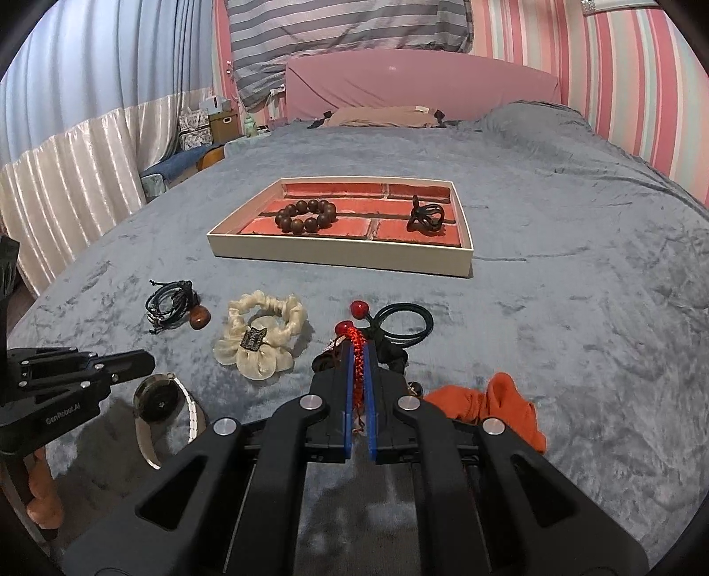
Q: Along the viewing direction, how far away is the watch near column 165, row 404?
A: 15.9cm
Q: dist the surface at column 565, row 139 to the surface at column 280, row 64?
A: 189.9cm
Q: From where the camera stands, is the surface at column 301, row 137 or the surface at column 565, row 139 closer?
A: the surface at column 565, row 139
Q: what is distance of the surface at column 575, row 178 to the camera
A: 51.0cm
